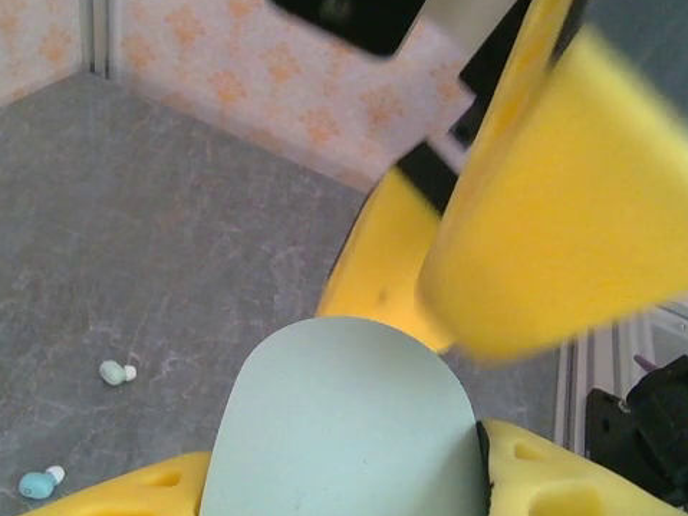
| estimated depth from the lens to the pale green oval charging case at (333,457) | 8 cm |
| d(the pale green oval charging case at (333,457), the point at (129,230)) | 54 cm |
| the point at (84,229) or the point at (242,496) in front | the point at (242,496) |
